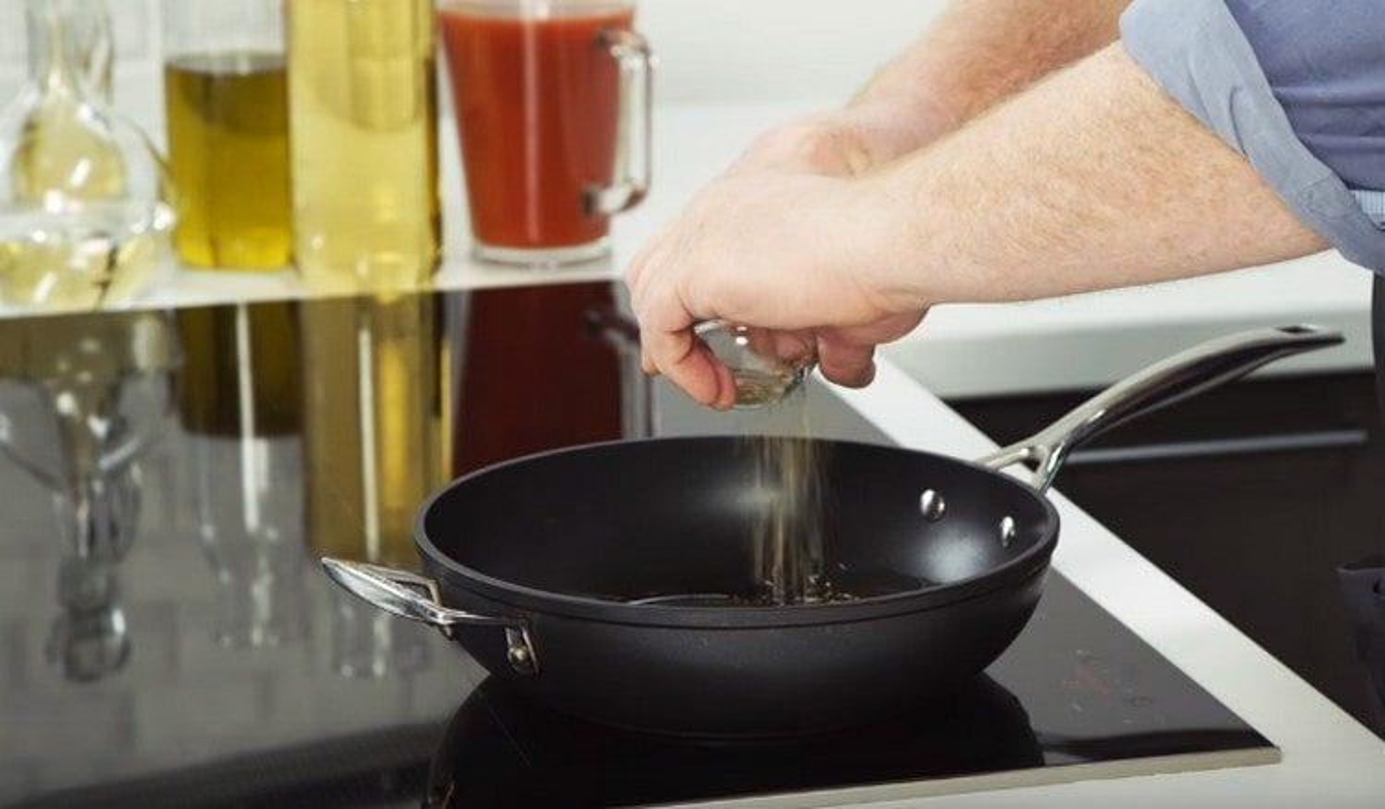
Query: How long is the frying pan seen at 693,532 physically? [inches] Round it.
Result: 19
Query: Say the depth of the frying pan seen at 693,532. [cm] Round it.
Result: 181
